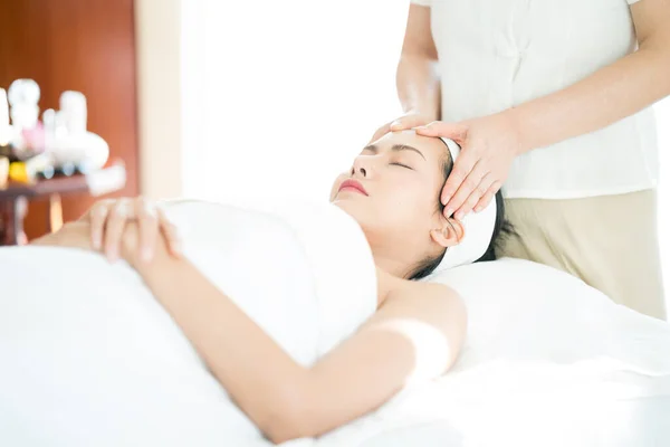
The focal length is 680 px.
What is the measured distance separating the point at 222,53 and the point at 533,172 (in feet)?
7.56

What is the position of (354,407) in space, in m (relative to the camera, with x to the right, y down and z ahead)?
(0.02, 0.23, 0.87)

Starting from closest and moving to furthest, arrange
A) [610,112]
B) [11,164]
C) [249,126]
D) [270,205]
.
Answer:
[270,205] → [610,112] → [11,164] → [249,126]

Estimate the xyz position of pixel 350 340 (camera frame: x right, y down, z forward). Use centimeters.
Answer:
(2, 16, 93)

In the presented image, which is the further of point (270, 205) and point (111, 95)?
point (111, 95)

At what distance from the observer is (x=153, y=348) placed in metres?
0.80

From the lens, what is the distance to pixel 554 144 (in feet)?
4.62

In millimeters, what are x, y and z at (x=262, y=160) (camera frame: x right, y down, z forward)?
(-349, -306, 3318)

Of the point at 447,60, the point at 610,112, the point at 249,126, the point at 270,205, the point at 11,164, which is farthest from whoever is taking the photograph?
the point at 249,126

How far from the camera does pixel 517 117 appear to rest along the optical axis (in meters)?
1.32

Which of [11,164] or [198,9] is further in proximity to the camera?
[198,9]

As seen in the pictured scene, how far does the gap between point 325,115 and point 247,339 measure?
2291mm

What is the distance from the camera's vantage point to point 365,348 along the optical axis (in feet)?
2.97

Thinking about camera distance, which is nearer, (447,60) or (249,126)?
(447,60)

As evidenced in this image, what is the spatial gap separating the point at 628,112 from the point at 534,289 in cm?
40

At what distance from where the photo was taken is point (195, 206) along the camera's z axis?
1.02 m

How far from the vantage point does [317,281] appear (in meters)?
0.96

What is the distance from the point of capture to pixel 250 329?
861mm

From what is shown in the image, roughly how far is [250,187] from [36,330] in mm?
2618

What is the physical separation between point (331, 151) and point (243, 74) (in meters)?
0.67

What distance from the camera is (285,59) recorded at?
3.19 metres

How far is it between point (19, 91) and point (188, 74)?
81 cm

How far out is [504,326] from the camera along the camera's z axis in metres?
1.15
